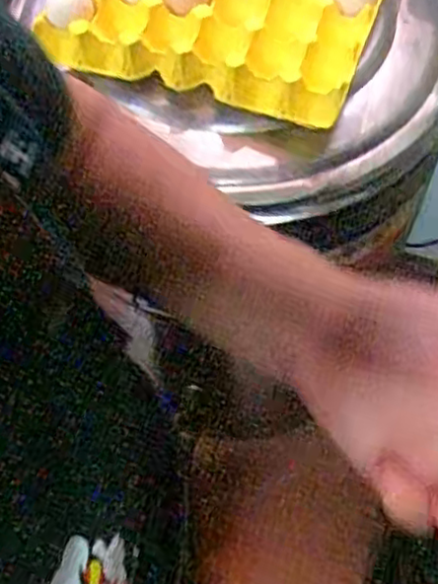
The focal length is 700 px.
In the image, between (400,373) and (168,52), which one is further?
(168,52)

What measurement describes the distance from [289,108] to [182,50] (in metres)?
0.110

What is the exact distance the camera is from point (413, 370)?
11.69 inches

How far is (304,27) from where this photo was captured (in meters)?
0.621

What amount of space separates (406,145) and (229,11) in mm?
208

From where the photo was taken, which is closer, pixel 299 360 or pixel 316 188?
pixel 299 360

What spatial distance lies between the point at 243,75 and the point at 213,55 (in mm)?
33

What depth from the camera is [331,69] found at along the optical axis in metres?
0.582

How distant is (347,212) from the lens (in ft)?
2.052

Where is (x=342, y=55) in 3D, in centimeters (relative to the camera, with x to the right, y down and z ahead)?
(10.9, -20.8, 59.7)

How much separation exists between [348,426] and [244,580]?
1.010 meters

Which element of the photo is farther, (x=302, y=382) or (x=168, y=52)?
(x=168, y=52)

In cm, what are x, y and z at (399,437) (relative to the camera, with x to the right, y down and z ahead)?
(7.4, 5.9, 29.7)

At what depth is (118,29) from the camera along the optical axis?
0.619 metres

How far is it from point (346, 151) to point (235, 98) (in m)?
0.109

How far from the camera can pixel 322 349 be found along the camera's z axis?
31.7cm

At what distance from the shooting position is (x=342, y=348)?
0.312 metres

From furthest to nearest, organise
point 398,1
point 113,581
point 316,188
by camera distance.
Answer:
point 398,1 → point 316,188 → point 113,581

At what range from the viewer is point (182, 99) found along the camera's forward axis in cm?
61.5

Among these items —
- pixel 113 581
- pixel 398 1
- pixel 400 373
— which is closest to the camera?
pixel 400 373

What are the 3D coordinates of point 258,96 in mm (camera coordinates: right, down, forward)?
(35, -171, 596)

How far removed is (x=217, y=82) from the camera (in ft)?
1.979

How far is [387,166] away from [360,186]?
0.036m
